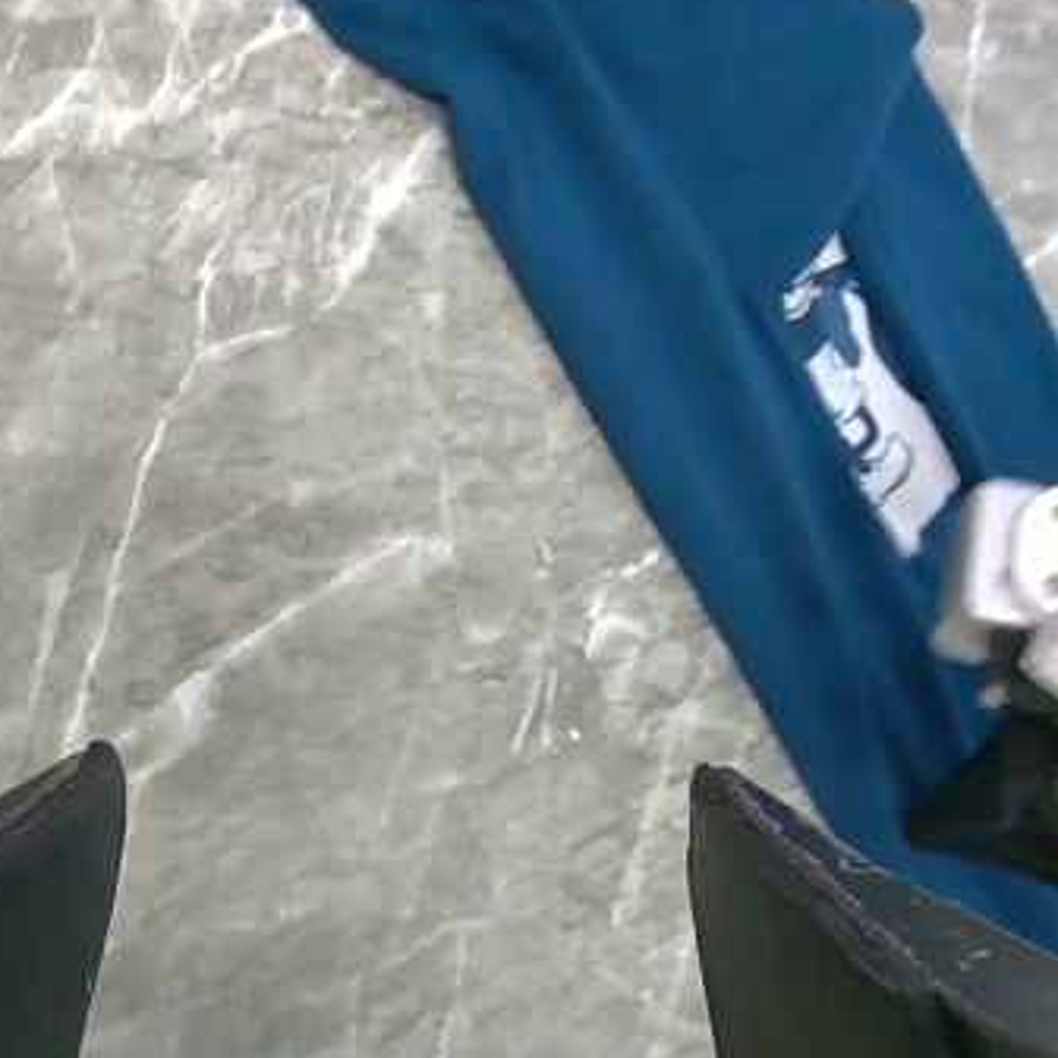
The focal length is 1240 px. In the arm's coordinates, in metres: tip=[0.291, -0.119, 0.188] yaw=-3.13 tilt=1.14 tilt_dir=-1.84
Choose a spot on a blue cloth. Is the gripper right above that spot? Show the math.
Blue cloth: at (669, 67)
Spot straight below the gripper: (57, 823)
Error right in the picture: about 0.176 m
Error up in the picture: about 0.253 m
Picture right, in the arm's axes = (cos(yaw), sin(yaw)) = (cos(-3.13), sin(-3.13)) = (-1.000, -0.012)
Picture up, in the arm's axes = (-sin(yaw), cos(yaw)) = (0.012, -1.000)
Move = error right * picture right + error up * picture up = 0.176 * (-1.000, -0.012) + 0.253 * (0.012, -1.000) = (-0.173, -0.255) m
New position = tip + move = (0.291, -0.119) + (-0.173, -0.255) = (0.118, -0.374) m
Length of the move = sqrt((-0.173)^2 + (-0.255)^2) = 0.308 m
Lined up (within 0.02 m)? 0.308 >= 0.02, so no
